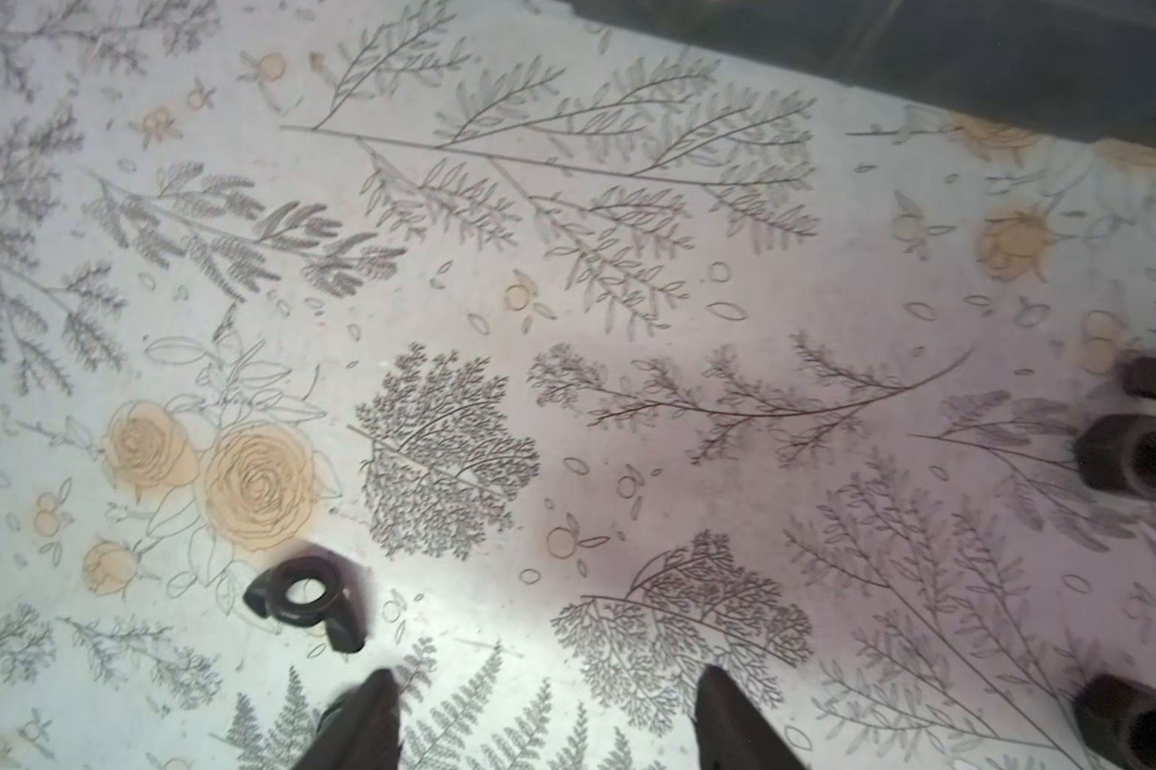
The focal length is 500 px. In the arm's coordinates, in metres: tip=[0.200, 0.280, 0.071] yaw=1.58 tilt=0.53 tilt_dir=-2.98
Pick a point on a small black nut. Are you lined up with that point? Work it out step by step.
Small black nut: at (1134, 724)
Spot straight below the gripper: (559, 601)
Gap right in the picture ≈ 0.153 m
Gap up in the picture ≈ -0.025 m
Picture right, in the arm's axes = (cos(yaw), sin(yaw)) = (cos(1.58), sin(1.58)) = (-0.009, 1.000)
Picture up, in the arm's axes = (-sin(yaw), cos(yaw)) = (-1.000, -0.009)
Move = gap right × picture right + gap up × picture up = 0.153 × (-0.009, 1.000) + (-0.025) × (-1.000, -0.009) = (0.024, 0.153) m
New position = tip + move = (0.200, 0.280) + (0.024, 0.153) = (0.224, 0.433) m
Distance to move = √(0.024² + 0.153²) = 0.155 m
Lined up (within 0.02 m)? 0.155 ≥ 0.02, so no
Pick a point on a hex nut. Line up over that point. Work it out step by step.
Hex nut: at (1139, 454)
Spot straight below the gripper: (559, 601)
Gap right in the picture ≈ 0.155 m
Gap up in the picture ≈ 0.042 m
Picture right, in the arm's axes = (cos(yaw), sin(yaw)) = (cos(1.58), sin(1.58)) = (-0.009, 1.000)
Picture up, in the arm's axes = (-sin(yaw), cos(yaw)) = (-1.000, -0.009)
Move = gap right × picture right + gap up × picture up = 0.155 × (-0.009, 1.000) + 0.042 × (-1.000, -0.009) = (-0.043, 0.155) m
New position = tip + move = (0.200, 0.280) + (-0.043, 0.155) = (0.157, 0.435) m
Distance to move = √((-0.043)² + 0.155²) = 0.161 m
Lined up before the move (within 0.02 m)? 0.161 ≥ 0.02, so no
